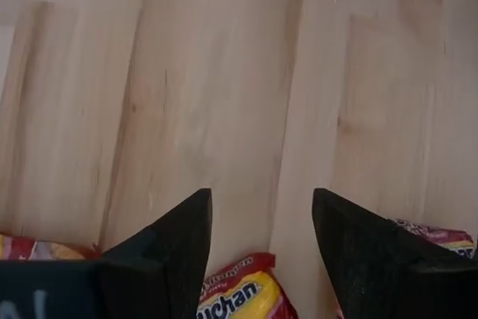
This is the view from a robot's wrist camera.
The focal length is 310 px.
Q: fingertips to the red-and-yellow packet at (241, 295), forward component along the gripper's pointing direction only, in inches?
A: Around 3.0 in forward.
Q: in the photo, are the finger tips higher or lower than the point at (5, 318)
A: In the photo, the finger tips appear higher than the point at (5, 318).
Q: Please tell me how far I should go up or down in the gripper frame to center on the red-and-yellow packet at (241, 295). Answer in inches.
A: The up/down move of the end effector in its own frame that lines it up with the red-and-yellow packet at (241, 295) is 4.7 in down.
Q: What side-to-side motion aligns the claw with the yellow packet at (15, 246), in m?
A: 0.165 m left to line up with the yellow packet at (15, 246).
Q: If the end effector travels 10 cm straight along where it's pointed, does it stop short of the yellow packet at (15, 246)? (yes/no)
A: No
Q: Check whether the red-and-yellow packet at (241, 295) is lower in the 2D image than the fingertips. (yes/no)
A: Yes.
